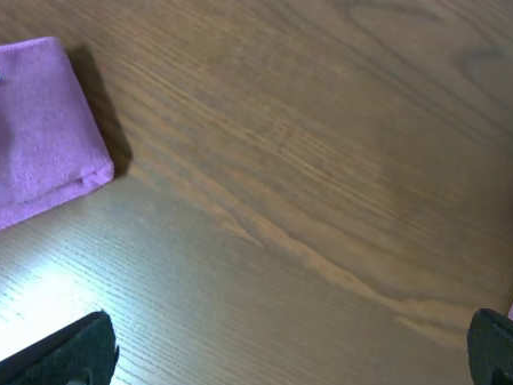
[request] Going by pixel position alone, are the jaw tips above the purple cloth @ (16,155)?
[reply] No.
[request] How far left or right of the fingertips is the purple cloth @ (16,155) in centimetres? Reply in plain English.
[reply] Roughly 21 cm to the left.
